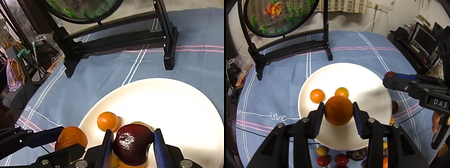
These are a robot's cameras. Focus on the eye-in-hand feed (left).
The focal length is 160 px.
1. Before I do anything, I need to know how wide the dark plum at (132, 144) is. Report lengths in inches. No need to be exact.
Around 1 inch.
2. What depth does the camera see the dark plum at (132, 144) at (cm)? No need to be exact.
Around 10 centimetres.
